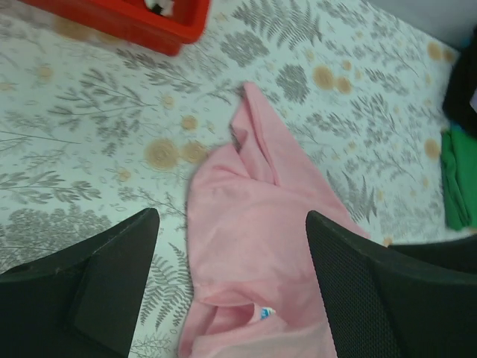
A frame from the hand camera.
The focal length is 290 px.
the on-screen vertical direction for getting the red bin @ x=124, y=19 to the pink cloth @ x=254, y=193 is down
Horizontal move in the image needed to bring the red bin @ x=124, y=19 to the pink cloth @ x=254, y=193: right.
